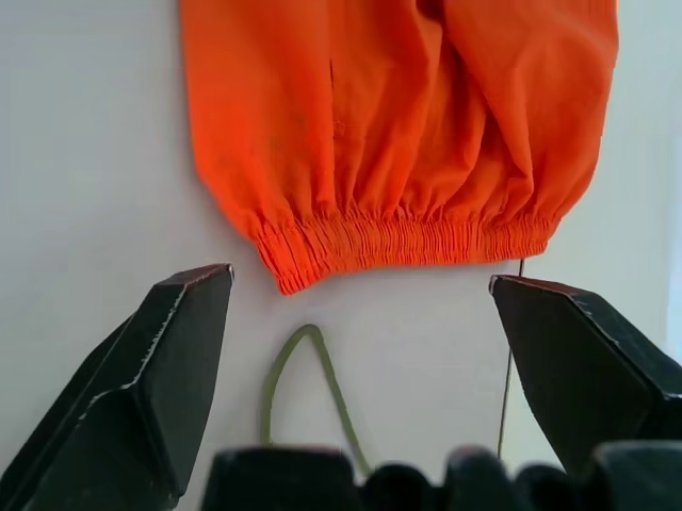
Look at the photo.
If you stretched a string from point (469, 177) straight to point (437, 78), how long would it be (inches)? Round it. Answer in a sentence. Going straight from point (469, 177) to point (437, 78) covers 2 inches.
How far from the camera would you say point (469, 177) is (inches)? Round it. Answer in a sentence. Point (469, 177) appears at a camera distance of 8 inches.
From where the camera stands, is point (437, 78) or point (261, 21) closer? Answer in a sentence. Of point (437, 78) and point (261, 21), the one in front from the camera's view is point (261, 21).
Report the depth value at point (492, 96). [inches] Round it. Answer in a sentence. In camera coordinates, point (492, 96) has a depth of 8 inches.
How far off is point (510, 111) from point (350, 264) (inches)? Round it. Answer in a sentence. The distance from point (350, 264) to point (510, 111) is 4 inches.
